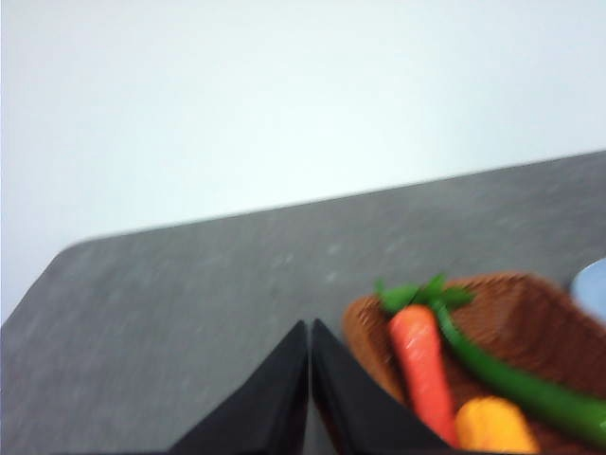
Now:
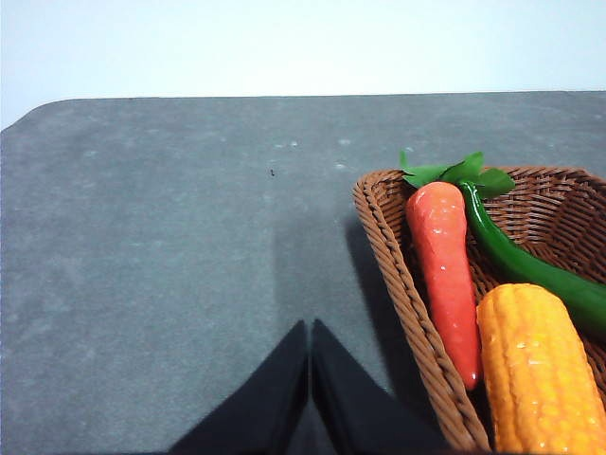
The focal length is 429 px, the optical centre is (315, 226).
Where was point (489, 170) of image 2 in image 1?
[450, 287]
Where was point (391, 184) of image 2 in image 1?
[373, 309]
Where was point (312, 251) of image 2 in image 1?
hidden
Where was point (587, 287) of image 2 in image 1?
[541, 388]
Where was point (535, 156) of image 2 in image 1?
[499, 241]
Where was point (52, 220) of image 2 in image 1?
[93, 373]
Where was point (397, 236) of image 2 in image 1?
[386, 352]
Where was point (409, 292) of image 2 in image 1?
hidden
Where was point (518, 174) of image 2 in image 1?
[478, 284]
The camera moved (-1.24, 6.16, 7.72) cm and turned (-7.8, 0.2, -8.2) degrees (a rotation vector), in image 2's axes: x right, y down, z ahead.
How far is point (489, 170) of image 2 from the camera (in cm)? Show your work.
Match in image 1: (450, 287)
Lens distortion: small
Corrected for the turn = (450, 287) rotated by (7.8, -0.2, 8.2) degrees = (441, 247)
Shift in y = 247 − 170 = 77 px
Pixels from centre = 247 − 226 = 21 px
Depth = (focal length × move down − pixels from centre × move ahead) ÷ shift = (429 × 6.16 − 21 × 7.72) ÷ 77 = (2642.64 − 162.12) ÷ 77 = 2480.52 ÷ 77 = 32.2 cm
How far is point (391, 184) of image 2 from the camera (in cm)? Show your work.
Match in image 1: (373, 309)
Lens distortion: small
Corrected for the turn = (373, 309) rotated by (7.8, -0.2, 8.2) degrees = (362, 257)
Shift in y = 257 − 184 = 73 px
Pixels from centre = 257 − 226 = 31 px
Depth = (focal length × move down − pixels from centre × move ahead) ÷ shift = (429 × 6.16 − 31 × 7.72) ÷ 73 = (2642.64 − 239.32) ÷ 73 = 2403.32 ÷ 73 = 32.9 cm
